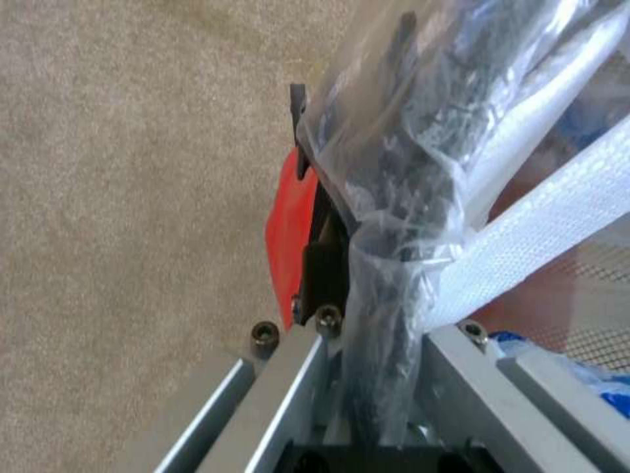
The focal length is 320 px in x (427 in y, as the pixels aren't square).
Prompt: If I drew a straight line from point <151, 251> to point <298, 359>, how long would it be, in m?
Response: Approx. 0.391 m

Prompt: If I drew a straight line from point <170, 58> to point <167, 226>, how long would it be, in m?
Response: Approx. 0.186 m

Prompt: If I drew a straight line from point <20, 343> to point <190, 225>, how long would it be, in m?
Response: Approx. 0.204 m

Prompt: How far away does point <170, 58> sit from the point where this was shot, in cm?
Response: Approx. 46.0 cm

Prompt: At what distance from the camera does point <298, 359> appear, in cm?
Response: Approx. 8.3 cm

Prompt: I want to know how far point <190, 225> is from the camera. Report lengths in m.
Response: Approx. 0.439 m

